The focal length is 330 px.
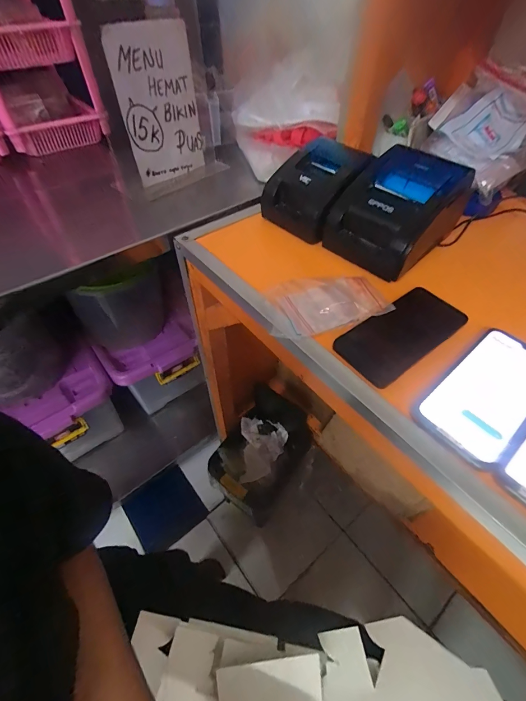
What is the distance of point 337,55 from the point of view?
0.622 meters

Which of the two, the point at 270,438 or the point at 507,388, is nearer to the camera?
the point at 507,388

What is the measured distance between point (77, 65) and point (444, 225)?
31.35 inches

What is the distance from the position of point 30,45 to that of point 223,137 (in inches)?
16.23

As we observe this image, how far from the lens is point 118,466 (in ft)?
3.376

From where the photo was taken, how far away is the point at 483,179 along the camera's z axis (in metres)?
0.527

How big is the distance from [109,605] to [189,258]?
428 mm

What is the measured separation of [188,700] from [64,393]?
0.738 metres

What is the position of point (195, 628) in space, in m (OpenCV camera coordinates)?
(-0.078, 0.322, 0.378)

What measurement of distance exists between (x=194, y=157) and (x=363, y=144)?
0.315 metres

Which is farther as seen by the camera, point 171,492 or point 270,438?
point 171,492

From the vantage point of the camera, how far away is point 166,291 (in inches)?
40.00

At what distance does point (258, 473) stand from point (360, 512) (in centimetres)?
44.1

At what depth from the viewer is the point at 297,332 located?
0.378m

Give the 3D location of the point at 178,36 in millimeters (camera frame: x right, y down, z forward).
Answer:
(-141, -520, 541)

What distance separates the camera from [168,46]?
540 millimetres

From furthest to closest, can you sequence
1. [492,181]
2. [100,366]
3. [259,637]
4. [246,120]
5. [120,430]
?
1. [120,430]
2. [100,366]
3. [246,120]
4. [492,181]
5. [259,637]

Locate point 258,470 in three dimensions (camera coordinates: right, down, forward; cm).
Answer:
(-1.2, 29.4, 80.3)

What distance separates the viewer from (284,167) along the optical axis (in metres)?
0.497

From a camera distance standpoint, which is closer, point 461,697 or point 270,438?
point 461,697

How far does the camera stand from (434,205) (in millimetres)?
403

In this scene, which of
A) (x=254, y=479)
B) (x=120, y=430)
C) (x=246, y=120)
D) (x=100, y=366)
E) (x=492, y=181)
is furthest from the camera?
(x=120, y=430)

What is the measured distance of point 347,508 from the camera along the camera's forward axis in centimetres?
103.4
